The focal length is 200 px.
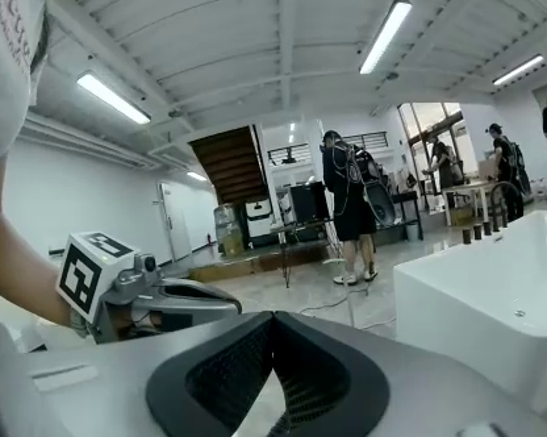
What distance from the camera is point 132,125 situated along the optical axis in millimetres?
2660

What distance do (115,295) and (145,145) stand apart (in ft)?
13.660

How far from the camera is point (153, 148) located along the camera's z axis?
3356 mm

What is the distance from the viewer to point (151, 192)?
406.2 cm

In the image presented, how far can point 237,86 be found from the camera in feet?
7.344

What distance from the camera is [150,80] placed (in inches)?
72.05

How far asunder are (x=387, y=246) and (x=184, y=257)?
4612 mm

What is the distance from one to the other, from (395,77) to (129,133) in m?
4.196

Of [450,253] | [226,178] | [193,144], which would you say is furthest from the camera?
[226,178]

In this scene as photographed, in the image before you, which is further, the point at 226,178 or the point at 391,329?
the point at 226,178

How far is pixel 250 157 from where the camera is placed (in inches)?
166.78

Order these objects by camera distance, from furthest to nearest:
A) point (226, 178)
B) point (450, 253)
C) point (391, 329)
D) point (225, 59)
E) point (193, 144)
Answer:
point (226, 178) → point (193, 144) → point (225, 59) → point (391, 329) → point (450, 253)

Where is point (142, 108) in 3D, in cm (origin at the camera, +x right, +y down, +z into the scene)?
(-183.8, -153.9, 230.0)

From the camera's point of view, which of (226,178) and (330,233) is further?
(226,178)

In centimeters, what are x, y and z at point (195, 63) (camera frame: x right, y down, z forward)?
(-91.2, -178.2, 187.7)

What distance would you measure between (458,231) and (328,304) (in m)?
2.762

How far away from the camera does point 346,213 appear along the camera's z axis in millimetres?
1847

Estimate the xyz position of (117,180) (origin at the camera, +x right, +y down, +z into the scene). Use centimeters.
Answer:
(-280.0, -68.0, 302.8)

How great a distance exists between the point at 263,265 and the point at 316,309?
1.648 m

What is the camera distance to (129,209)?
3257mm

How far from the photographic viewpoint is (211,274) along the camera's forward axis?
10.564 feet

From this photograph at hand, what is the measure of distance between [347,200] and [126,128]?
3473 millimetres

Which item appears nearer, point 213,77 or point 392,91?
point 213,77
